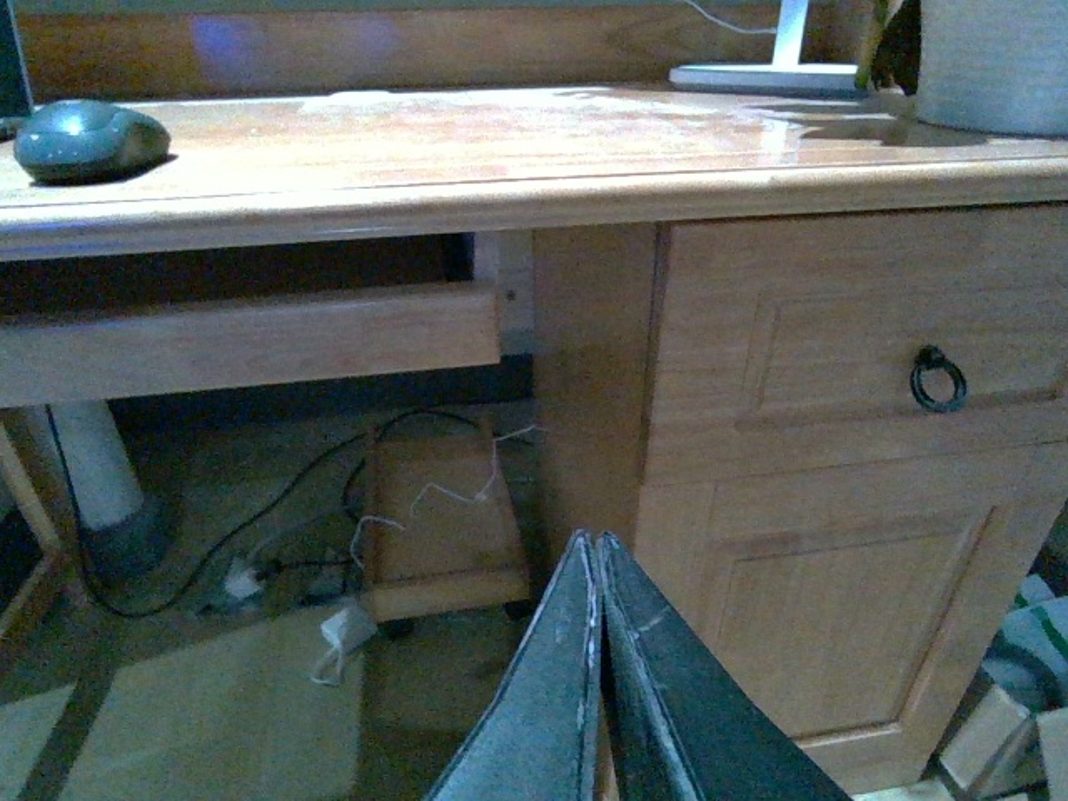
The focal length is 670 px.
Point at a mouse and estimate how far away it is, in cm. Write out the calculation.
Position in the image: (89, 137)
Edges: (88, 100), (95, 178)
Size in the image = √((95 - 88)² + (178 - 100)²) = 78 px
Real size ≈ 4.3 cm
Distance = focal length × real size / size in the image = 670 × 4.3 / 78 = 36.9 cm
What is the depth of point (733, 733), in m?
0.06
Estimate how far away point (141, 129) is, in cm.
38.2
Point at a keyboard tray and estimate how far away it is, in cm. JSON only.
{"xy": [252, 342], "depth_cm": 36.8}
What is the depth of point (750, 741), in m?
0.06
